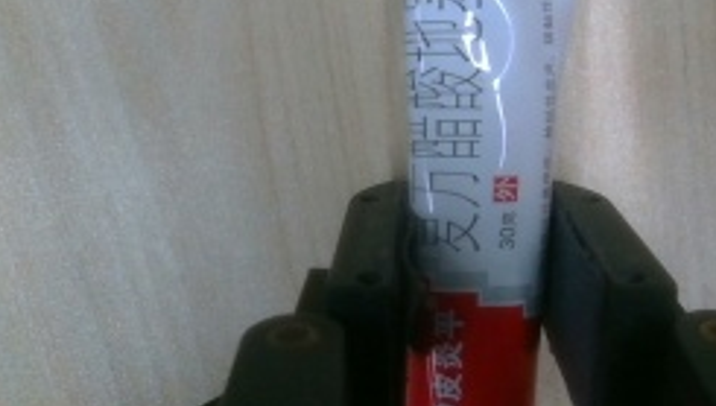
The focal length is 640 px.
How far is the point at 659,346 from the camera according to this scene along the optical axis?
0.222 ft

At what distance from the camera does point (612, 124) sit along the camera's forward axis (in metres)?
0.101

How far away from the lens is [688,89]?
0.323ft

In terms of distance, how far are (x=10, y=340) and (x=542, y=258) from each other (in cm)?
9.6

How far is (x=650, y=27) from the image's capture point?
0.317 ft

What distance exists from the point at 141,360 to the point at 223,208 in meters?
0.033

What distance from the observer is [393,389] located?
0.243ft

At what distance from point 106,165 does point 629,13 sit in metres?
0.089

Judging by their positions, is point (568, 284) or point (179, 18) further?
point (179, 18)

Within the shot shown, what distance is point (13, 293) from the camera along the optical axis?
0.386 feet

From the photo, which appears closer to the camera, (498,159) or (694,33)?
(498,159)

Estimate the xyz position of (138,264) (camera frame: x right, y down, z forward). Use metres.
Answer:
(-0.038, 0.011, 0.114)

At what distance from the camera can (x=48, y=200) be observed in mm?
113

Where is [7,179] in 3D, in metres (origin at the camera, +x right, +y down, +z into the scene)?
(-0.059, -0.004, 0.113)

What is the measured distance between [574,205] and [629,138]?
0.086 feet

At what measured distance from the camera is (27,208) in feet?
0.373

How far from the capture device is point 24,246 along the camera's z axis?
11.5 centimetres

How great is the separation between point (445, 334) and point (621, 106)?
0.049m

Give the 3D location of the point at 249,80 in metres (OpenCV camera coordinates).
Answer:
(-0.017, -0.020, 0.105)

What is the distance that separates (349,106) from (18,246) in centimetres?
6.3

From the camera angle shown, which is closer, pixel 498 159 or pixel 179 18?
pixel 498 159
